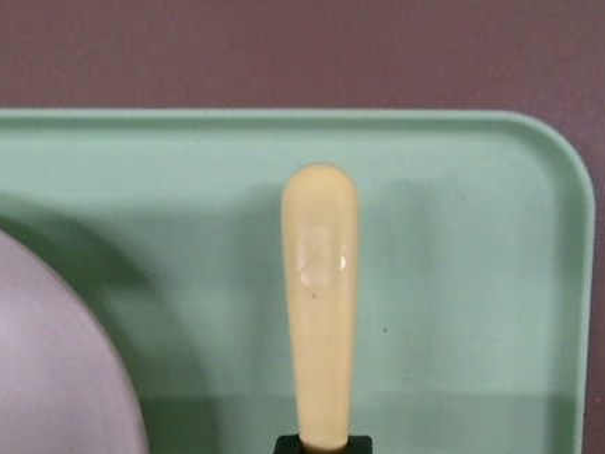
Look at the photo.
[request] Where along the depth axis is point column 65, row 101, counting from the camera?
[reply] 20.9 cm
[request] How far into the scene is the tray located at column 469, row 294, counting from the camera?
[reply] 18.9 cm
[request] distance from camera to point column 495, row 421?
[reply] 18.9 cm
